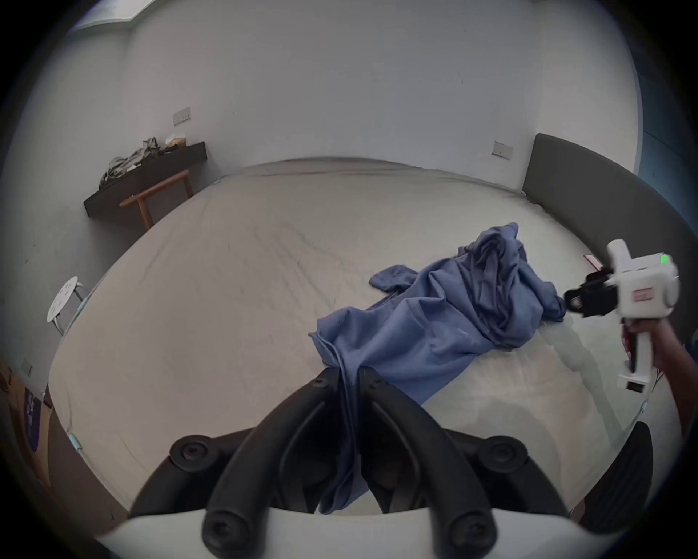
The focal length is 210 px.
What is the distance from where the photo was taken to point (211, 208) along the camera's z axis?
587mm

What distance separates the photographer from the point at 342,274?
34.9 centimetres

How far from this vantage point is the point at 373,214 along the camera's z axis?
0.53 metres

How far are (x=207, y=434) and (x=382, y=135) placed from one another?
1.37 meters

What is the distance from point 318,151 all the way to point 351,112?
0.31m

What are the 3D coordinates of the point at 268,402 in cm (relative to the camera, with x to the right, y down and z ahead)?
(-8.9, 13.4, 18.9)

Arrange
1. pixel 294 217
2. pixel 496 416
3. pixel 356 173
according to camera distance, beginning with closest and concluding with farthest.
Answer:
pixel 496 416 < pixel 294 217 < pixel 356 173

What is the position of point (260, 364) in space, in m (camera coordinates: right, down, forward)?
(-0.109, 0.102, 0.223)

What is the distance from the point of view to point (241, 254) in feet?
1.26

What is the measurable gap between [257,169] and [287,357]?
1145 millimetres

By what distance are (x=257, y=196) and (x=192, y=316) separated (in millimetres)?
518

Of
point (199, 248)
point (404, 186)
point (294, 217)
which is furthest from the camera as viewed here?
point (404, 186)

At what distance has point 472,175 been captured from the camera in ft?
3.63

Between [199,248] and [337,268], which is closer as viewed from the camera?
[337,268]

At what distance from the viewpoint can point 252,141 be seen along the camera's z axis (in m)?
1.00

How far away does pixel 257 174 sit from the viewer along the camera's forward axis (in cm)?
90.5

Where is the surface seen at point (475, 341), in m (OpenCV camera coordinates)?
(0.148, 0.071, 0.207)

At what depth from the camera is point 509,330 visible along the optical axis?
0.20 metres

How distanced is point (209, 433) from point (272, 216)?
501 millimetres

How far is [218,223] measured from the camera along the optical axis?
0.49m

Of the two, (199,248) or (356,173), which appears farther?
(356,173)

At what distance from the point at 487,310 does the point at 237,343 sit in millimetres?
324

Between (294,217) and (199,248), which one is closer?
(199,248)
